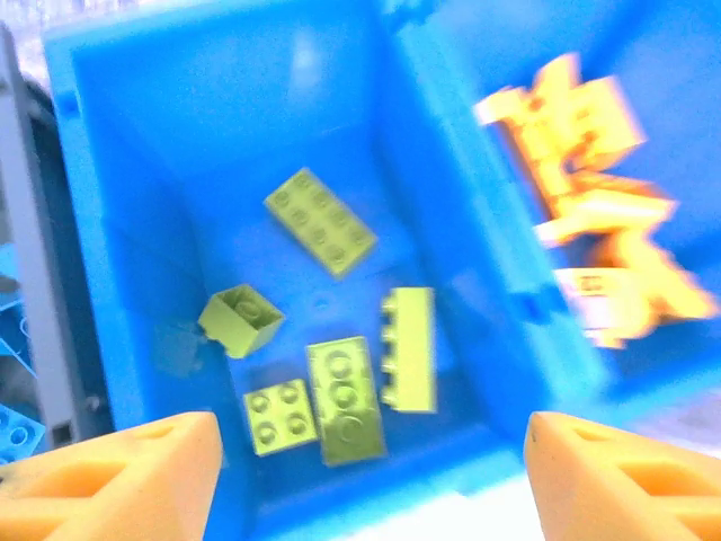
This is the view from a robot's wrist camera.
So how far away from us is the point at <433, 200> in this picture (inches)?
8.3in.
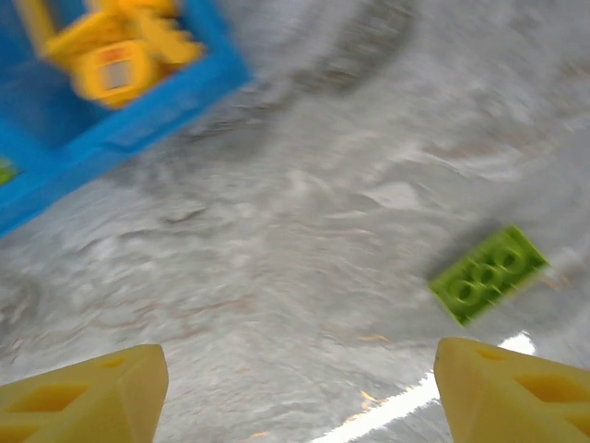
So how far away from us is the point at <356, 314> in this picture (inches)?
9.9in.
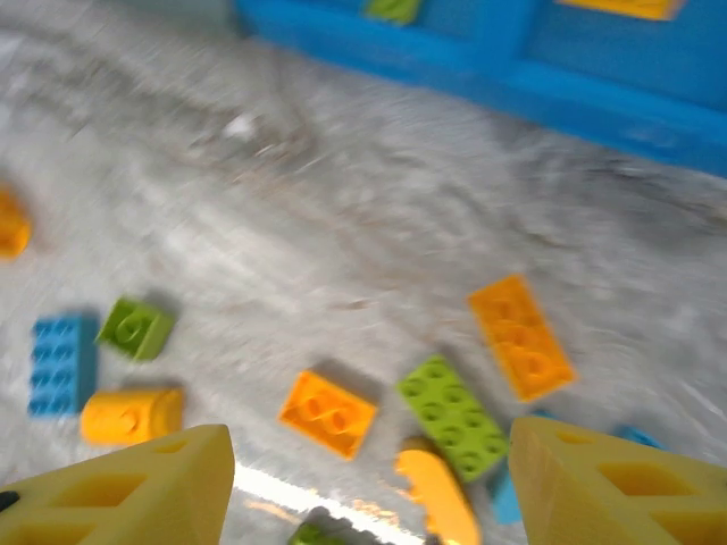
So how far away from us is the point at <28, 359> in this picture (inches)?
11.9in.
